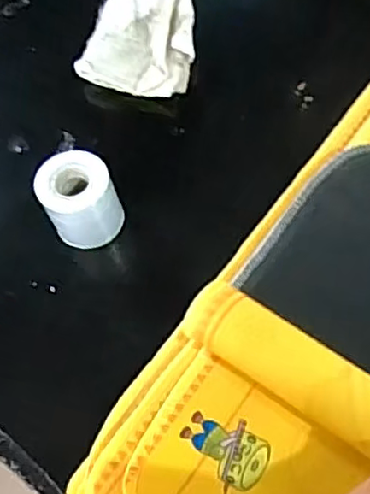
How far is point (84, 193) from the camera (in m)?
0.541
